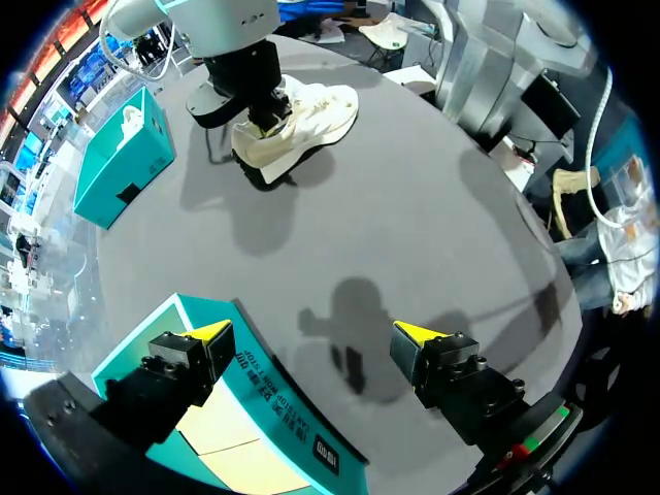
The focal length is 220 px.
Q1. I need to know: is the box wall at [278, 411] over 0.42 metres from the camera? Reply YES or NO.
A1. NO

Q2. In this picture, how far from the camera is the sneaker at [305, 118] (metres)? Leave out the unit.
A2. 0.32

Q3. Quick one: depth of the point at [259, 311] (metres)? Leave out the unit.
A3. 0.31

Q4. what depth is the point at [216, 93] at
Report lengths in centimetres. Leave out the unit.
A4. 18

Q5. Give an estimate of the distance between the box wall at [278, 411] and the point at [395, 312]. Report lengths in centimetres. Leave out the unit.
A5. 21

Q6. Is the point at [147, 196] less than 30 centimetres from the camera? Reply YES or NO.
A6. NO

